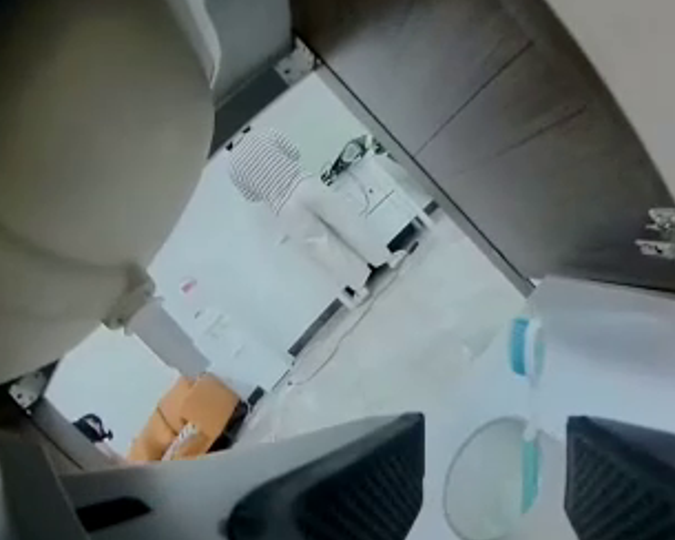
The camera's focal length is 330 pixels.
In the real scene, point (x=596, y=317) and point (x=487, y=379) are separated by 0.16 meters, point to point.
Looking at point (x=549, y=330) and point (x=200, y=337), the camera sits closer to point (x=549, y=330).
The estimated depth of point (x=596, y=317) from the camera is 0.28 meters.
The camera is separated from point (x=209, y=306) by 2.95 meters.
